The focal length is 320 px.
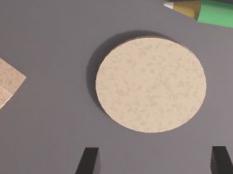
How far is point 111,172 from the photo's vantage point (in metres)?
0.307

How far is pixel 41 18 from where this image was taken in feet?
0.780

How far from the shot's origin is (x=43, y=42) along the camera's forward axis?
247 mm

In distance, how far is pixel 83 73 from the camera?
0.842 ft

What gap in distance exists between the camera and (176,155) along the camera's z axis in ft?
0.947

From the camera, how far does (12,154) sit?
0.308 m

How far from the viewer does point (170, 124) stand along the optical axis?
0.267m

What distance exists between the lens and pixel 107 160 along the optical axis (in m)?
0.300
